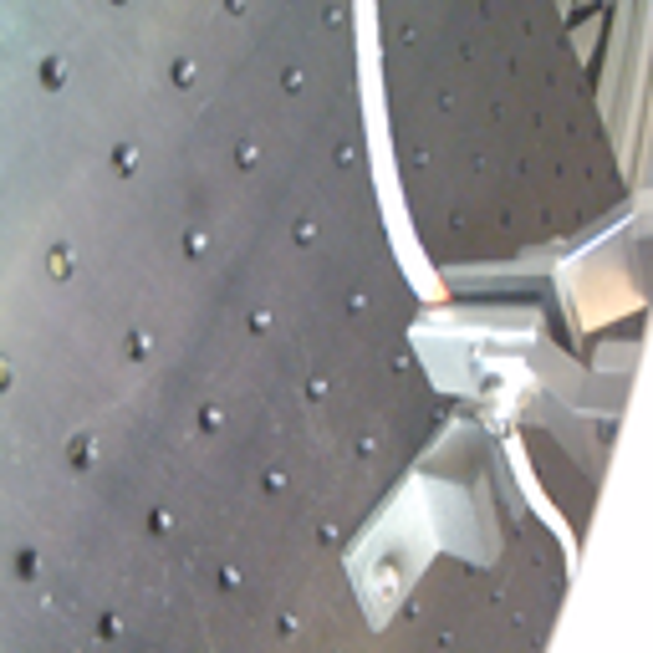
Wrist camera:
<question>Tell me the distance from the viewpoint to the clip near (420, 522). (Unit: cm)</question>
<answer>18.5 centimetres</answer>
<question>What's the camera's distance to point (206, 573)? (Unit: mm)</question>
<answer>142 millimetres</answer>
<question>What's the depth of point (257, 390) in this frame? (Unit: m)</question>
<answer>0.152 metres</answer>
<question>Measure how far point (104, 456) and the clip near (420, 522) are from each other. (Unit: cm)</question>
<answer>11.0 centimetres</answer>
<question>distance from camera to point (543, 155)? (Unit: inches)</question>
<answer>9.5 inches</answer>
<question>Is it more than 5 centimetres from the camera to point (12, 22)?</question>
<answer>yep</answer>
